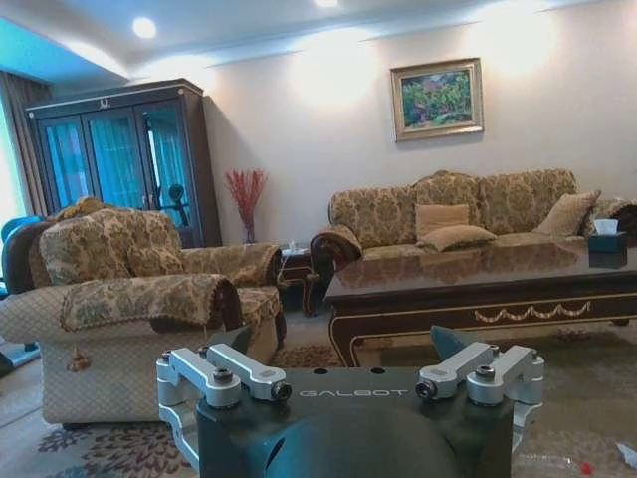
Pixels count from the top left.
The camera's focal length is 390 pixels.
How far does the cabinet seen at (120, 164) lie from the point of view of this shot? Use cm.
357 cm
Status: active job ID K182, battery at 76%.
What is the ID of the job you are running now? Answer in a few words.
Job K182
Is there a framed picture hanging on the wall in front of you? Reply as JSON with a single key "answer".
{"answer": "yes"}
I want to know how far the surface at (72, 80) is from the camera. Use cm.
371 cm
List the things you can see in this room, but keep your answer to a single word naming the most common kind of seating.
Sofas
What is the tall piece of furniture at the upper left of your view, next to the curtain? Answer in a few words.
A dark wooden cabinet with glass doors
